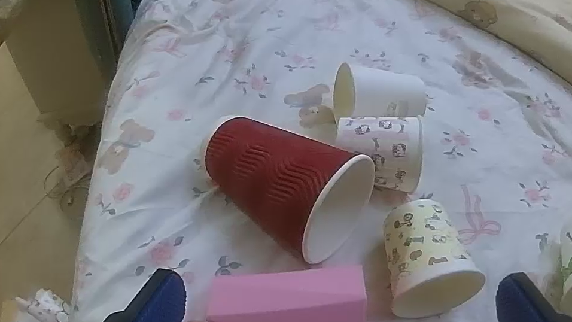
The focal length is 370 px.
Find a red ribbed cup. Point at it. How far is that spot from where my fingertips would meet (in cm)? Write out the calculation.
Where the fingertips would meet: at (338, 265), depth ≈ 13.1 cm
Red ribbed cup: at (272, 172), depth ≈ 25.0 cm
Ahead = object depth - fingertip depth = 25.0 - 13.1 = 11.9 cm
Right of the fingertips ≈ -4.6 cm
Down from the fingertips ≈ -3.2 cm
Distance = √(ahead² + right² + down²) = √(11.9² + (-4.6)² + (-3.2)²) = 13.2 cm
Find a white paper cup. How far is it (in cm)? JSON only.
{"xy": [435, 275], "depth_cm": 22.1}
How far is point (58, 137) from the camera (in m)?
0.862
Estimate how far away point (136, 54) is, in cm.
39.8
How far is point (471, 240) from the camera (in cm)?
31.0
